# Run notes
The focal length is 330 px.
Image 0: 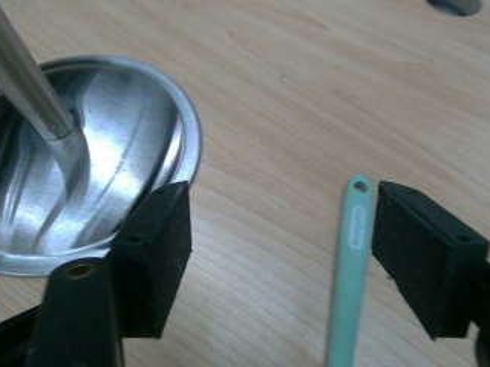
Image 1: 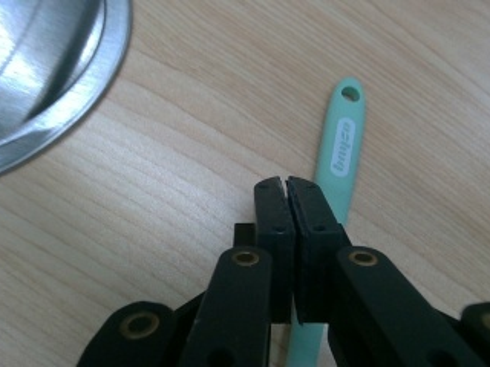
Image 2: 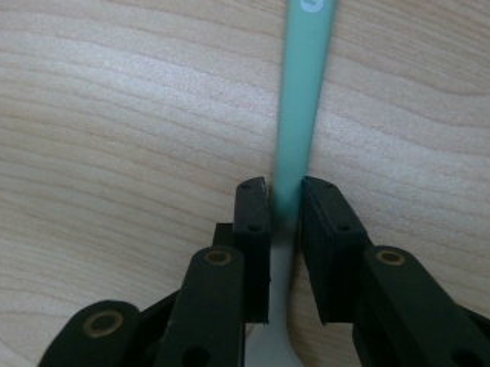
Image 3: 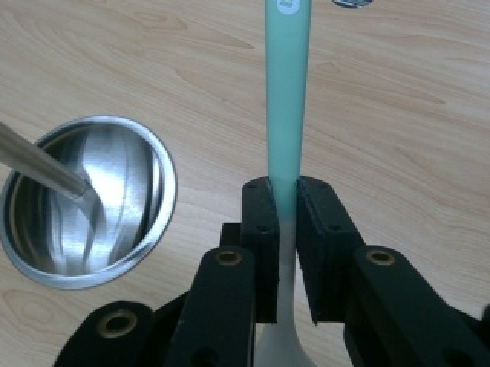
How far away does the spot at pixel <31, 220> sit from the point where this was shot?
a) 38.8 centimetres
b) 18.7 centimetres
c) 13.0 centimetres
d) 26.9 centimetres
d
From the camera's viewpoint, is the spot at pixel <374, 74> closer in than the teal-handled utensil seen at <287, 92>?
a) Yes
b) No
b
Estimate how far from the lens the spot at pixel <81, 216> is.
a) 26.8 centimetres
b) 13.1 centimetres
a
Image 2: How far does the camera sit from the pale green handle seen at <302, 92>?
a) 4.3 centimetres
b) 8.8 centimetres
b
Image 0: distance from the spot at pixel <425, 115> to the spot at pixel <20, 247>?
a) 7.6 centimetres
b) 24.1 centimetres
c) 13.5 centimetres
b
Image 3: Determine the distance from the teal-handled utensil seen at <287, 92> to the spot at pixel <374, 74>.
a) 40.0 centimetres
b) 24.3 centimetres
b
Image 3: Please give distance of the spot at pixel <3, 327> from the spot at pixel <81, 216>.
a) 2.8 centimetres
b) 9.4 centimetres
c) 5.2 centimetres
b
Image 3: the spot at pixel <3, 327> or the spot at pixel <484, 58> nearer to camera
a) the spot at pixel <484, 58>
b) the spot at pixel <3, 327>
b
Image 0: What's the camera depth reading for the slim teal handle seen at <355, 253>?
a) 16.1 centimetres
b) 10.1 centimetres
a
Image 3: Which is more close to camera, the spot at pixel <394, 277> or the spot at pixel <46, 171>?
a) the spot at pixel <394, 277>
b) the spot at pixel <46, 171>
a
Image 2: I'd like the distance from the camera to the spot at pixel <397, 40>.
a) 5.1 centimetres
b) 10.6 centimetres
b
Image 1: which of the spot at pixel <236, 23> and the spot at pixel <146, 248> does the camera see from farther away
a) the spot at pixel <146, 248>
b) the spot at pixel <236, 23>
b
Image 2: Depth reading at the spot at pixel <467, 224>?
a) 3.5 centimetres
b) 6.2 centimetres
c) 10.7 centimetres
c
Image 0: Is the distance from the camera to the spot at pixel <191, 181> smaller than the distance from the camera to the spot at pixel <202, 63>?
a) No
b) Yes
b
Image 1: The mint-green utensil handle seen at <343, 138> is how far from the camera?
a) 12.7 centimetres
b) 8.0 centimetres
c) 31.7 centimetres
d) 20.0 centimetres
a
